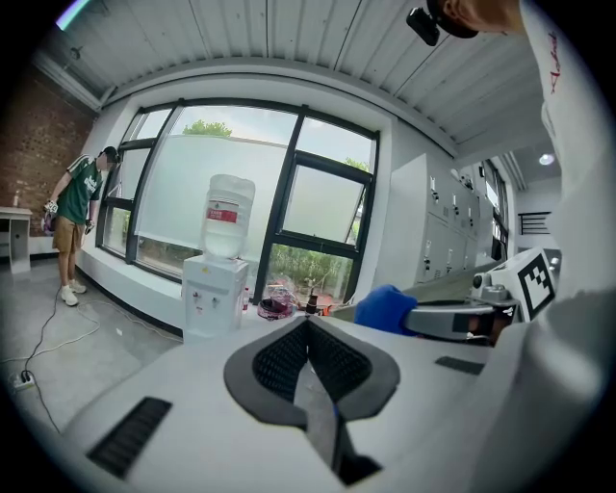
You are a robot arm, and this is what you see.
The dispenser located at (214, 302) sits 25.5 inches from the camera.
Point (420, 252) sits 29.6 inches from the camera.
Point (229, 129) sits 49.3 inches from the camera.
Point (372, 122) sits 51.8 inches from the camera.
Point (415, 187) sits 33.7 inches from the camera.
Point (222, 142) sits 49.2 inches from the camera.
